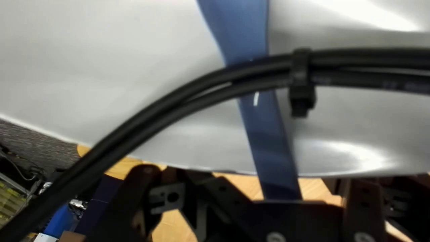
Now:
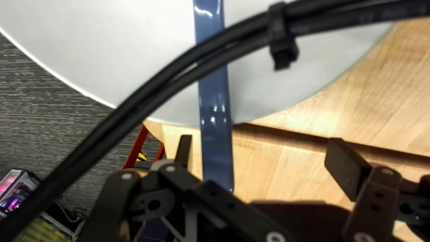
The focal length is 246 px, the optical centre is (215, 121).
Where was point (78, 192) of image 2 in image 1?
[34, 151]
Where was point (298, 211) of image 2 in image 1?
on the gripper
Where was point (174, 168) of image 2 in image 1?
on the gripper
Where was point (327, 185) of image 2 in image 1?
hidden
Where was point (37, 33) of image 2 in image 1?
out of view
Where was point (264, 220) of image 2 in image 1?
on the gripper
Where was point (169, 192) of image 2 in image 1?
on the gripper
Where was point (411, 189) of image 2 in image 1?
on the gripper
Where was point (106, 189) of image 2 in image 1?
on the gripper
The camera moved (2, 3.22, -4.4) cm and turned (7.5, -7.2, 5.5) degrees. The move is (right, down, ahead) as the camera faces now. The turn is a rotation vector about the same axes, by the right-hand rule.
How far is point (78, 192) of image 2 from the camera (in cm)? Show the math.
In image 1: (34, 151)
Lens distortion: small
Without the rotation = (34, 151) rotated by (-7.5, 7.2, -5.5) degrees = (79, 196)
Parallax in y = 196 - 192 = 4 px, too small to triangulate
Depth: about 331.1 cm
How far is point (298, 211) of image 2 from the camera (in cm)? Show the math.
In image 1: it moves with the camera, so can't triangulate
Depth: about 9.2 cm
